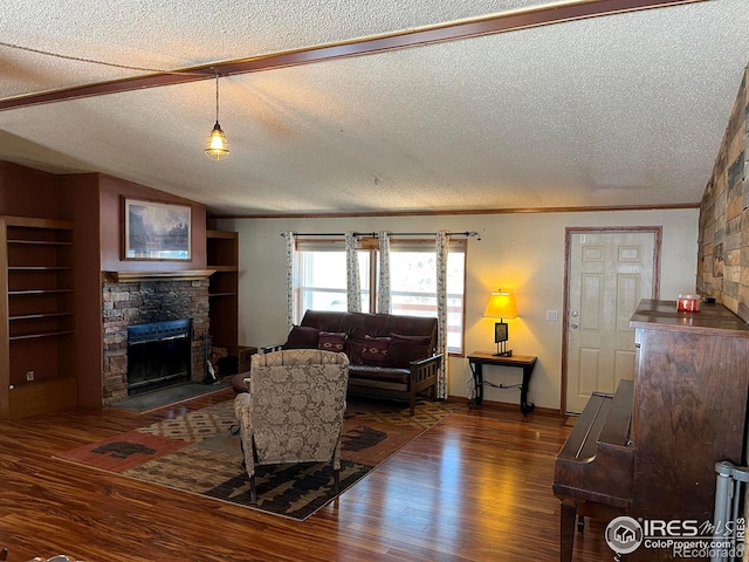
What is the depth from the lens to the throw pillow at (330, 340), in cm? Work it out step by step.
Opposite edges: (318, 342), (345, 342)
True span across the line of sight ~ 33.2 cm
Span in the image = 345 - 318 = 27 px
Focal length ~ 560 px
Distance = focal length * true span / span in the image = 560 * 33.2 / 27 = 688.6 cm
